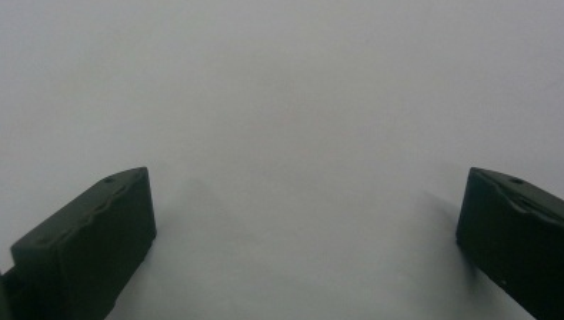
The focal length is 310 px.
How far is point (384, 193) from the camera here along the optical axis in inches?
4.11

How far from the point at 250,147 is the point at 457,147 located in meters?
0.075

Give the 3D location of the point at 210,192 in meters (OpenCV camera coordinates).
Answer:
(-0.024, 0.011, 0.103)

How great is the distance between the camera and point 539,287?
0.066m

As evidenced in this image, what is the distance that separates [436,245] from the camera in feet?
0.318

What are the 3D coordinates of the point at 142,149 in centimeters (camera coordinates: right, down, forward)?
(-5.0, -0.4, 11.0)

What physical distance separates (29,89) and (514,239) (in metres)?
0.168

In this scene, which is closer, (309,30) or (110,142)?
(110,142)

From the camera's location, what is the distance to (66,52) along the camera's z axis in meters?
0.131

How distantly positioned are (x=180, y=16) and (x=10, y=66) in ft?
0.240

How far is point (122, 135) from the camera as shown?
0.369 feet

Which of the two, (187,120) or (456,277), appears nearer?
(456,277)

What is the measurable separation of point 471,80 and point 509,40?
33mm

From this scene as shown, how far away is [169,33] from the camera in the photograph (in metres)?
0.137

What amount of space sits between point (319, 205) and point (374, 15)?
9.7cm

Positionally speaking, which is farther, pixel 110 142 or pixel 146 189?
pixel 110 142

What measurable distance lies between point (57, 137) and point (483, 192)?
0.138 metres

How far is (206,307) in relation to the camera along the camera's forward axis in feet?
0.286

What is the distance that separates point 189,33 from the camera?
13.7cm

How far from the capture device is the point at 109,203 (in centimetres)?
6.6

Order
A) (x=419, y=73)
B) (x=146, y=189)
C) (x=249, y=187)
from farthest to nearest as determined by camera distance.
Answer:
(x=419, y=73) → (x=249, y=187) → (x=146, y=189)

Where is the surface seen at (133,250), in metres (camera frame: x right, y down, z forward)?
(-0.036, 0.022, 0.075)

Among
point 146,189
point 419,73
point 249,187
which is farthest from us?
point 419,73
